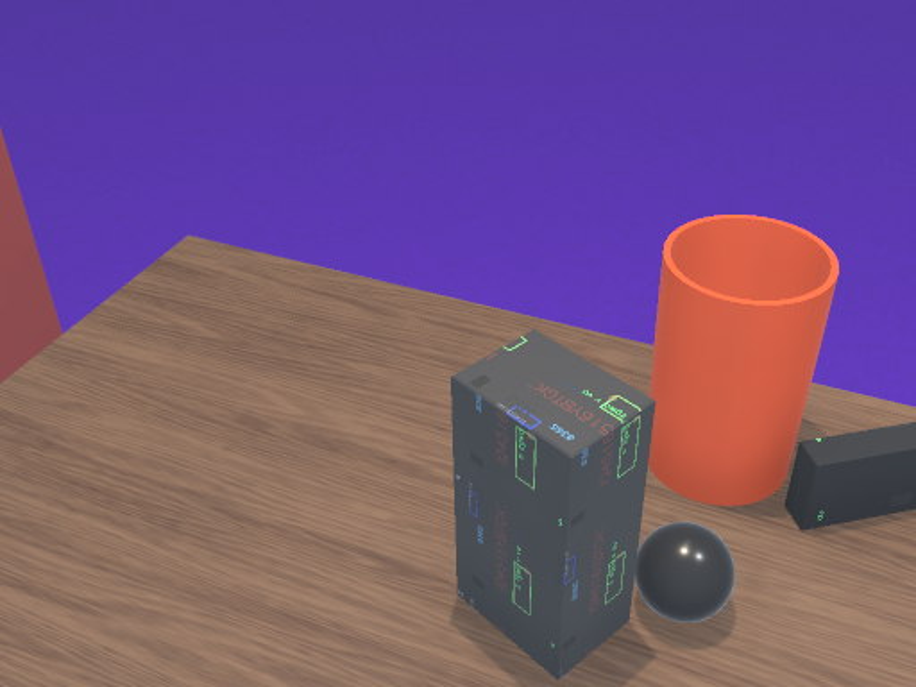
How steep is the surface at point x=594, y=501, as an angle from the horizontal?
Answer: roughly 90 deg
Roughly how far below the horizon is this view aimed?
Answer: roughly 36 deg
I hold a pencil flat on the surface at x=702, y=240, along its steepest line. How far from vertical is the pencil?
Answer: roughly 0 deg
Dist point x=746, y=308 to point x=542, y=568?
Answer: roughly 140 millimeters
